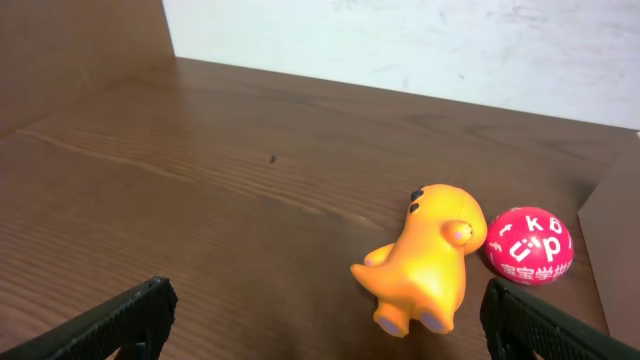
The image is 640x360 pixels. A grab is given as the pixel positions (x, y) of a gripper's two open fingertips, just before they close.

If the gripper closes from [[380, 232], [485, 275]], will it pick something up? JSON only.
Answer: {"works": true}

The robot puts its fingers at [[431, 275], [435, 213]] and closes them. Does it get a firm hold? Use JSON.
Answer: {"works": false, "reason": "too_narrow"}

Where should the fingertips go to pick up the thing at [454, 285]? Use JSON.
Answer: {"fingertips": [[389, 221], [477, 268]]}

